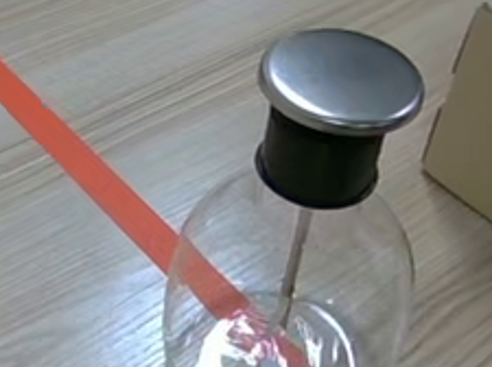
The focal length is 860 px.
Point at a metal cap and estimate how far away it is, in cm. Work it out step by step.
Pixel: (340, 81)
Edge pixels: (262, 72), (422, 92)
Apparent size = √((422 − 262)² + (92 − 72)²) = 161 px
Real size ≈ 4.7 cm
Depth = focal length × real size ÷ apparent size = 860 × 4.7 ÷ 161 = 25.1 cm
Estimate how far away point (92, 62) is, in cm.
49.8
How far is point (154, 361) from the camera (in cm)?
36.5
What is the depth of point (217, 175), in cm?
44.0
